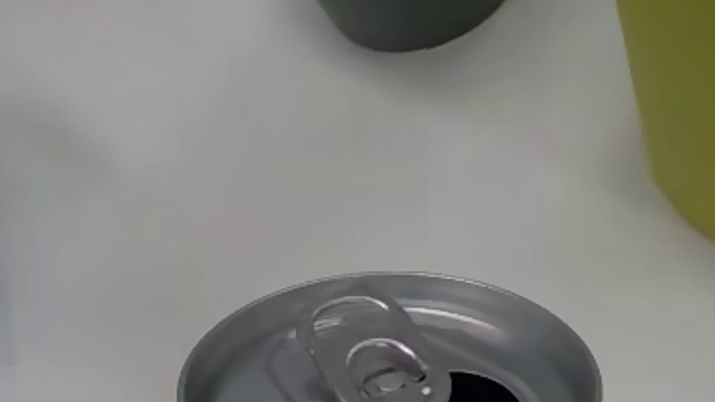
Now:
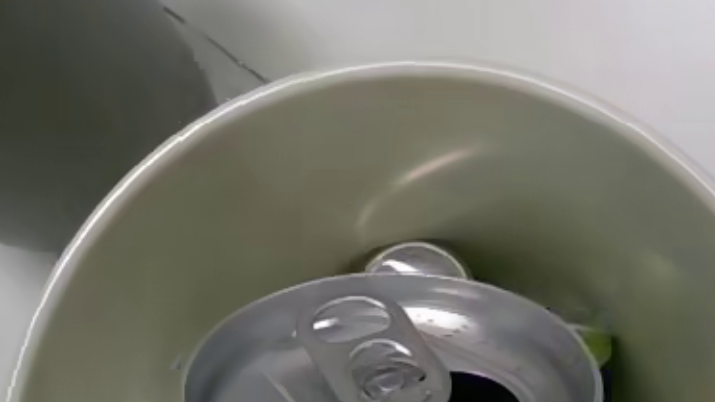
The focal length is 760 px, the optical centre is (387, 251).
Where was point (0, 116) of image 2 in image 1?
out of view
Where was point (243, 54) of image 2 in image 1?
out of view
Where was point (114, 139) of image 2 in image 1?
out of view
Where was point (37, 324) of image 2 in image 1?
out of view
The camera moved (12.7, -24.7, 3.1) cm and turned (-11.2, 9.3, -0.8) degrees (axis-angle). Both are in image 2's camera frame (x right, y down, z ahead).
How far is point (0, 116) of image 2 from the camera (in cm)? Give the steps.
Same point in image 1: out of view, so can't triangulate
Depth by eye ≈ 28.9 cm
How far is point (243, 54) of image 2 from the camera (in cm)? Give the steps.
Same point in image 1: out of view, so can't triangulate
Depth by eye ≈ 48.1 cm
